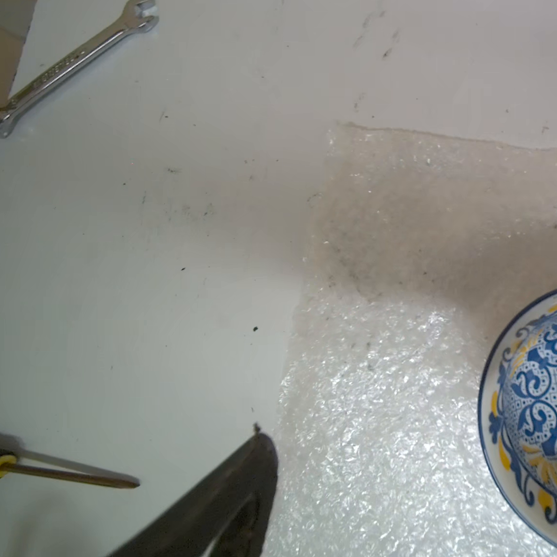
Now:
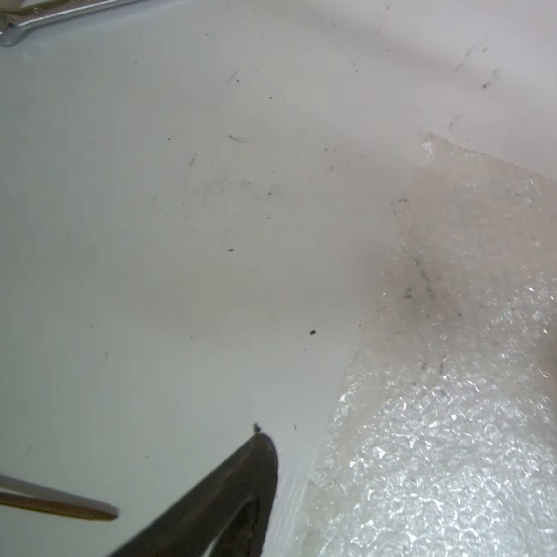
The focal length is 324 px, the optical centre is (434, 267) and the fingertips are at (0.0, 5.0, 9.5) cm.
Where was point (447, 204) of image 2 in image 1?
[357, 189]
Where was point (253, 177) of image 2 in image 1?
[190, 202]
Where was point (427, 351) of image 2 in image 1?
[351, 333]
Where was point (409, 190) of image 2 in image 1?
[321, 183]
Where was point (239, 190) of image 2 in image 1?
[182, 216]
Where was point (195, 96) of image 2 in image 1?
[137, 141]
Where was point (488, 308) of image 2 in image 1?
[406, 283]
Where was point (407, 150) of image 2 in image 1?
[316, 144]
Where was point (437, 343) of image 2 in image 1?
[360, 325]
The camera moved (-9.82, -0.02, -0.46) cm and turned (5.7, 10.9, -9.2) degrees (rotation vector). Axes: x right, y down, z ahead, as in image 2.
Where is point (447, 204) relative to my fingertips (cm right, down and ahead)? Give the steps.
Same point in image 1: (357, 189)
Lens distortion: small
With the camera's turn undone = (357, 189) rotated by (-5.7, -10.9, 9.2) degrees = (302, 202)
Parallax in x = 302 - 447 = -145 px
Pixels from centre = 302 - 434 = -132 px
Depth = (focal length * move right - pixels from centre * move ahead) / parallax = (324 * (-9.82) - (-132) * (-0.46)) / (-145) = (-3181.68 - 60.72) / (-145) = -3242.4 / (-145) = 22.4 cm
Right of the camera ~ 0.9 cm
Down from the camera ~ -4.1 cm
Offset = (right, down, depth) - fingertips = (0.9, -4.1, 22.4) - (0.0, 5.0, 9.5) = (0.9, -9.1, 12.9) cm
Between the fingers? no
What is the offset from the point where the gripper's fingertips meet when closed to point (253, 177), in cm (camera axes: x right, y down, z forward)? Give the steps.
Same point in image 1: (190, 202)
Lens distortion: small
With the camera's turn undone = (190, 202) rotated by (-5.7, -10.9, 9.2) degrees = (98, 177)
Parallax in x = 98 - 253 = -155 px
Pixels from centre = 98 - 434 = -336 px
Depth = (focal length * move right - pixels from centre * move ahead) / parallax = (324 * (-9.82) - (-336) * (-0.46)) / (-155) = (-3181.68 - 154.56) / (-155) = -3336.24 / (-155) = 21.5 cm
Right of the camera ~ -12.0 cm
Down from the camera ~ -5.6 cm
Offset = (right, down, depth) - fingertips = (-12.0, -5.6, 21.5) - (0.0, 5.0, 9.5) = (-12.0, -10.6, 12.0) cm
Between the fingers? no
